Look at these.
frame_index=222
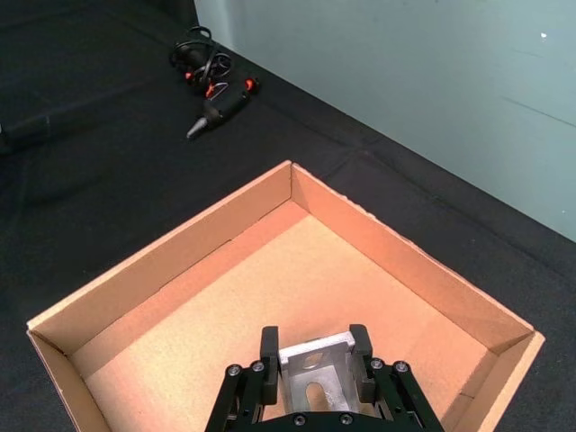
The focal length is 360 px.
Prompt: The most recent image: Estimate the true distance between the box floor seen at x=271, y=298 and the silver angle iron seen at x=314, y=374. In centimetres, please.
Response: My estimate is 9.1 centimetres.

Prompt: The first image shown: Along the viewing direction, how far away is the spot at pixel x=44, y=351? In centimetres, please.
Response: 18.9 centimetres.

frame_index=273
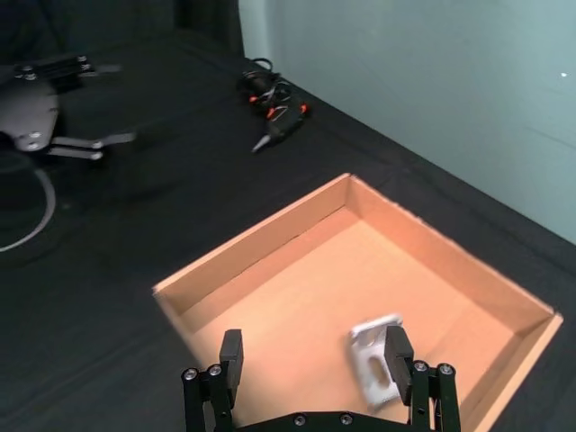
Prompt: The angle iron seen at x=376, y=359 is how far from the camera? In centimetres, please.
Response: Looks like 25.1 centimetres.

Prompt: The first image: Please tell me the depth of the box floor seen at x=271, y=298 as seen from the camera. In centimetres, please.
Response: The camera is 24.6 centimetres from the box floor seen at x=271, y=298.

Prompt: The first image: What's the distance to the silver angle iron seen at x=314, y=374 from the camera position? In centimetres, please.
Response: It's about 15.9 centimetres away.

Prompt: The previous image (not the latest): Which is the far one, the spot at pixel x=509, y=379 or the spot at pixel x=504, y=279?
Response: Farther: the spot at pixel x=504, y=279

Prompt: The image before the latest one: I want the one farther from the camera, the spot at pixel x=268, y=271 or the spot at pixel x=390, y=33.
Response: It would be the spot at pixel x=390, y=33.

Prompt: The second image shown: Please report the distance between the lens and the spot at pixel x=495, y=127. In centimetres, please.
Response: Roughly 61.6 centimetres from the viewpoint.

